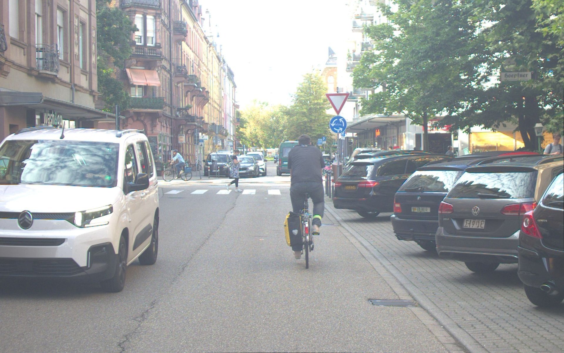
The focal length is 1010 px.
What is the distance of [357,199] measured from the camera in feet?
76.2

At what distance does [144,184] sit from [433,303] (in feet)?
11.7

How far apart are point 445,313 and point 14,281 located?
14.3ft

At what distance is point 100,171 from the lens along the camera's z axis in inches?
490

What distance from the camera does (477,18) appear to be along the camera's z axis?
33.1 meters

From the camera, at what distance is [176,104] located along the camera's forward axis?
7715 centimetres

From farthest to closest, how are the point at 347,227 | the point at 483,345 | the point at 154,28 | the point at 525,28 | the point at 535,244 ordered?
the point at 154,28
the point at 525,28
the point at 347,227
the point at 535,244
the point at 483,345

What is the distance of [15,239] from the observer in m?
10.3

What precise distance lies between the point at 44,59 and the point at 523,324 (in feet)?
89.3

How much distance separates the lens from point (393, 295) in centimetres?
1142

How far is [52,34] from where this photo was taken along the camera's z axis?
3647cm

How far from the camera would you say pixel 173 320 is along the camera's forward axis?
30.8ft

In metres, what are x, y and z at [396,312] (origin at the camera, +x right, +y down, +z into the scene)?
(1.17, 1.40, 10.16)

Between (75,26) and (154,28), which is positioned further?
(154,28)

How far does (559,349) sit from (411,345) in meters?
1.19

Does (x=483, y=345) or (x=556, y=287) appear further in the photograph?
(x=556, y=287)

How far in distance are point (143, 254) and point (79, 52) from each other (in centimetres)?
2959

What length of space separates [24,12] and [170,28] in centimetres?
3638

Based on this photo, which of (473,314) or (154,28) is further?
(154,28)

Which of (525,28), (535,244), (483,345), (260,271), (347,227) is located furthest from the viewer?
(525,28)

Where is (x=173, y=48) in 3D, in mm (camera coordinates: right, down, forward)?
(-8156, -9412, 76830)

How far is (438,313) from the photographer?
10202 mm

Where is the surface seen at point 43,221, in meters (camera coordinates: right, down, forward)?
(-2.42, 0.49, 10.32)
